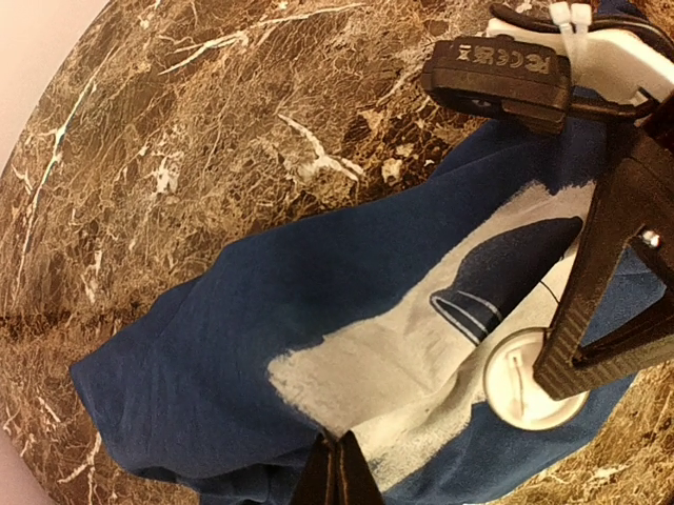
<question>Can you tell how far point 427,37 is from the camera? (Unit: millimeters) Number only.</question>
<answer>207</answer>
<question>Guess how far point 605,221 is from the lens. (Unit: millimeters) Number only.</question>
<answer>83</answer>
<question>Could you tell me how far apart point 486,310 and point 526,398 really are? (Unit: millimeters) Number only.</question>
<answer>39</answer>
